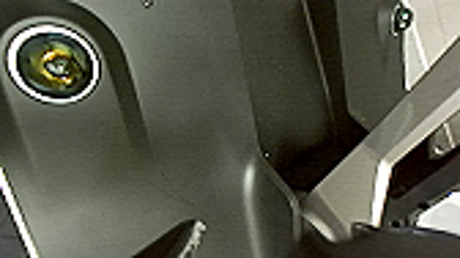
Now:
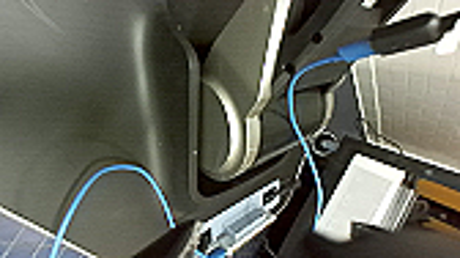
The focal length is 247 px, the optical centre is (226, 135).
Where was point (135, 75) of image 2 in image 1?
[244, 217]
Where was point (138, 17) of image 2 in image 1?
[243, 172]
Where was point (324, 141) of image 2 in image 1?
hidden
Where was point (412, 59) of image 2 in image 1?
out of view
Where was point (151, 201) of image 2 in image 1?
out of view
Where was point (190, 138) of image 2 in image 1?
out of view
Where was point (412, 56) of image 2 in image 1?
out of view
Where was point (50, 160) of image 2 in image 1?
out of view
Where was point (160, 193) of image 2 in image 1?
out of view
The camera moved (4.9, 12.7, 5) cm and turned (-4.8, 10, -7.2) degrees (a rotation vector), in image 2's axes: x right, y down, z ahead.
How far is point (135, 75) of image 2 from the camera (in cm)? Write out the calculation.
Match in image 1: (244, 217)
Lens distortion: small
Without the rotation = (244, 217) rotated by (4.8, -10, 7.2) degrees = (192, 194)
Parallax in y = 194 − 75 = 119 px
Pixels from centre = 194 − 135 = 59 px
Depth = (focal length × move down − pixels from centre × move ahead) ÷ parallax = (247 × 12.7 − 59 × 5) ÷ 119 = (3136.9 − 295) ÷ 119 = 2841.9 ÷ 119 = 23.9 cm
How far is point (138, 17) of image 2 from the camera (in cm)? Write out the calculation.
Match in image 1: (243, 172)
Lens distortion: small
Without the rotation = (243, 172) rotated by (4.8, -10, 7.2) degrees = (196, 150)
Parallax in y = 150 − 17 = 133 px
Pixels from centre = 150 − 135 = 15 px
Depth = (focal length × move down − pixels from centre × move ahead) ÷ parallax = (247 × 12.7 − 15 × 5) ÷ 133 = (3136.9 − 75) ÷ 133 = 3061.9 ÷ 133 = 23.0 cm
